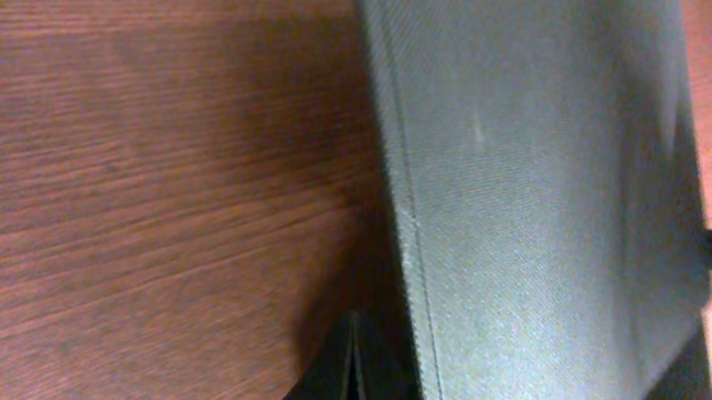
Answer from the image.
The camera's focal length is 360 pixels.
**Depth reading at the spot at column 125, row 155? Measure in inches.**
5.7 in

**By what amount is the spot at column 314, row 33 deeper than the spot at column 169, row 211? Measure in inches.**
1.5 in

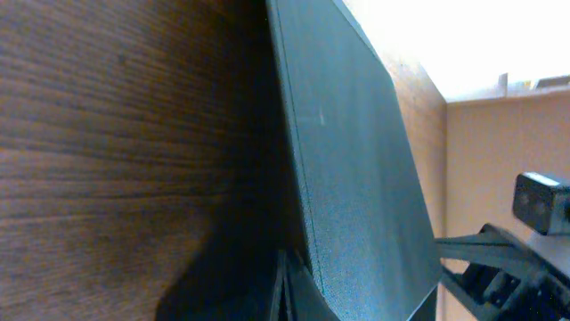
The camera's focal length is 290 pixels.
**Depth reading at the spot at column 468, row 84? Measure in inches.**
27.5 in

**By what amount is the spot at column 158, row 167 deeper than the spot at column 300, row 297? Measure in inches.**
2.6 in

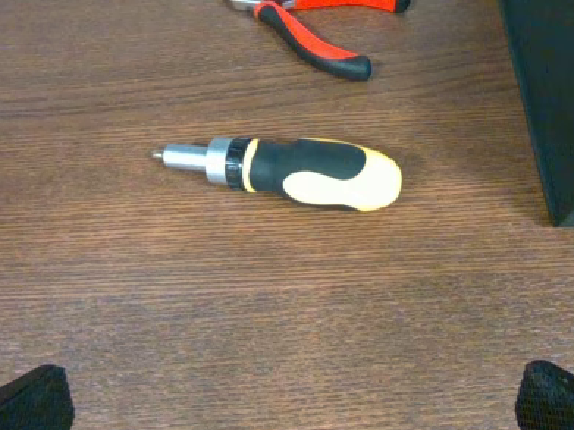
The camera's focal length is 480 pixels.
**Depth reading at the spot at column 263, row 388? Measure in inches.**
7.3 in

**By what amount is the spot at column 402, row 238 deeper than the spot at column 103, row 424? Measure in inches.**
1.1 in

